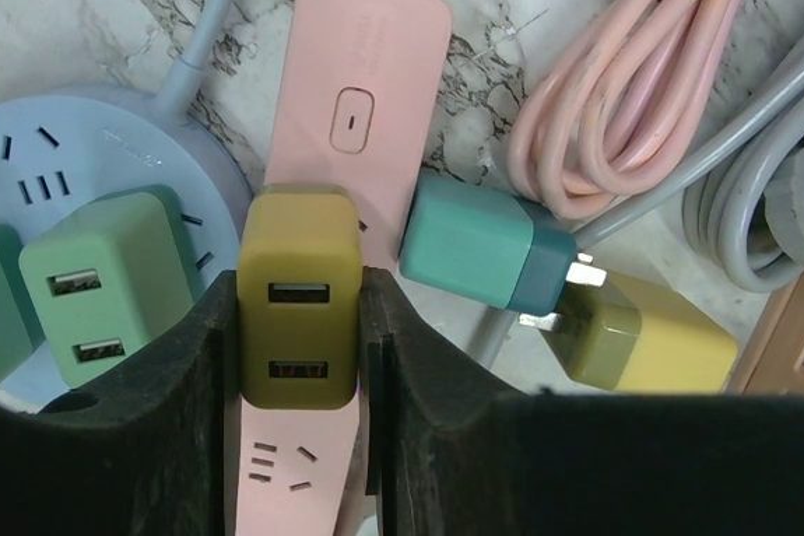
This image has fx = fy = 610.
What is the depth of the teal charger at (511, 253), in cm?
16.7
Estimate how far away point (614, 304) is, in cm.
17.6
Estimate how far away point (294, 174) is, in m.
0.178
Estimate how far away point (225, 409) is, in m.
0.093
